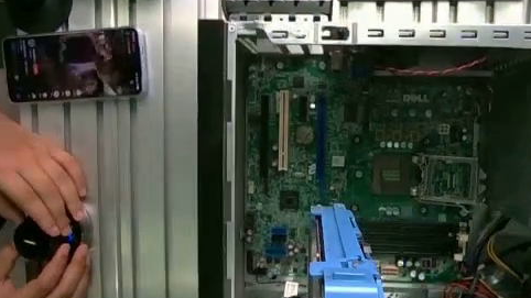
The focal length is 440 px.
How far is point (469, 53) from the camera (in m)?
0.33
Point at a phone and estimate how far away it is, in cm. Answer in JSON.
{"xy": [74, 63], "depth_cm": 48.7}
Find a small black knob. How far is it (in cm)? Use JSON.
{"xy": [40, 239], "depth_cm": 46.7}
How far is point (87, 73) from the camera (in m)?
0.49
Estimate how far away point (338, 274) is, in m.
0.15
